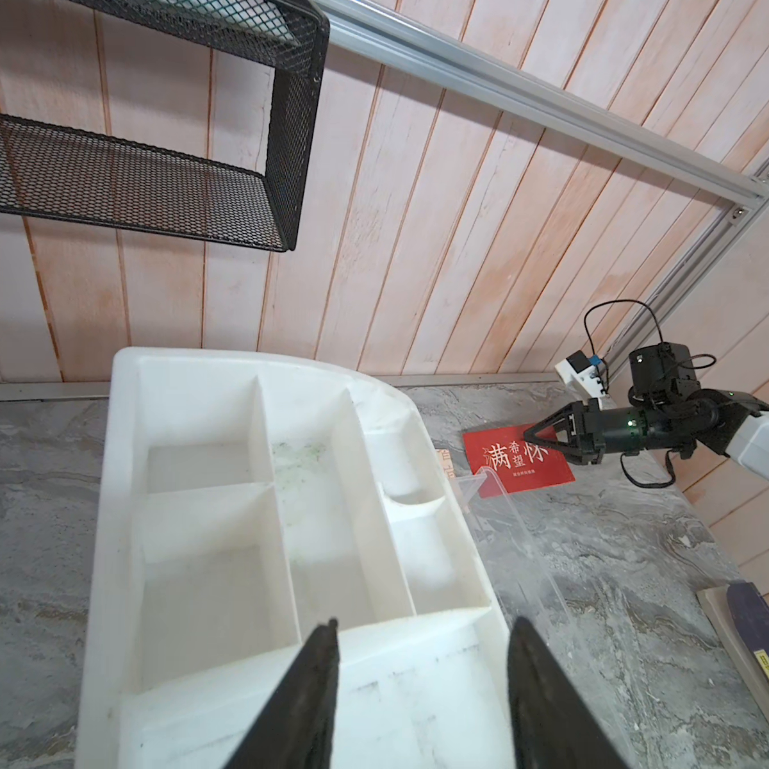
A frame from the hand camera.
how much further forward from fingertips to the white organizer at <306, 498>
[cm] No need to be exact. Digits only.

13

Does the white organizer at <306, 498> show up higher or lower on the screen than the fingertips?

higher

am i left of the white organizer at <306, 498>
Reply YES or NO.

NO

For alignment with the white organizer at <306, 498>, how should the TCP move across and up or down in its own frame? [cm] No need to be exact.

6 left, then 7 down

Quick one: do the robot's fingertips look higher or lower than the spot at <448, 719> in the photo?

higher

